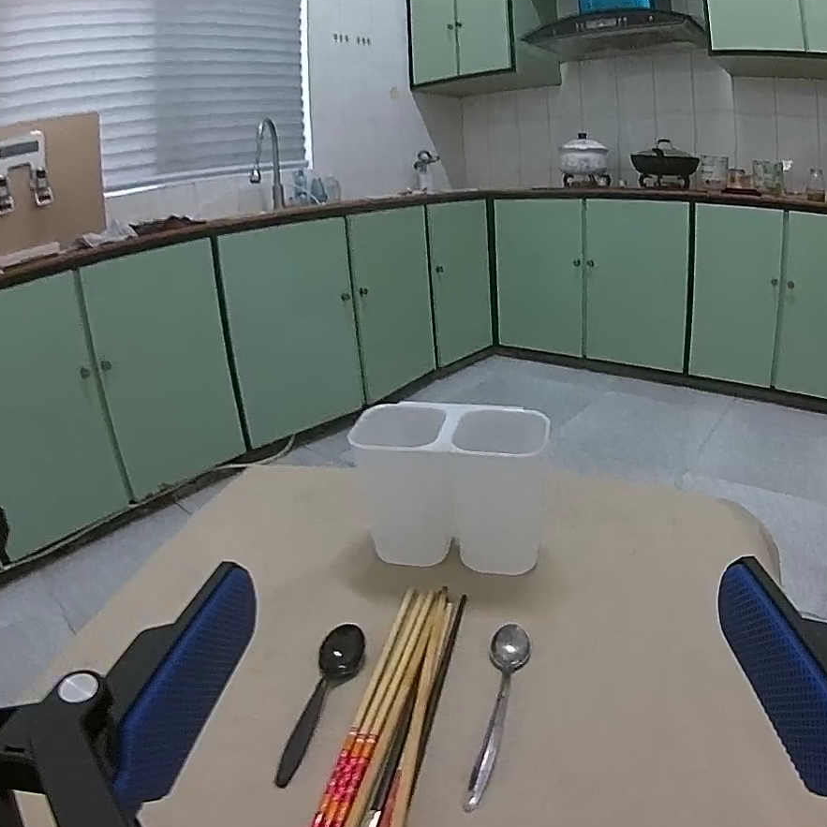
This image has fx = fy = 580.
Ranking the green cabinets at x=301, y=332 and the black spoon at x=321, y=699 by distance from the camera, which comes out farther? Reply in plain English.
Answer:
The farther one is the green cabinets.
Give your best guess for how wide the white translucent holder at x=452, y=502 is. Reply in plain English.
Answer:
Close to 0.144 meters.
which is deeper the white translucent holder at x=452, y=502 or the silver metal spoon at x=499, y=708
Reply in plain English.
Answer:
Looks like the white translucent holder.
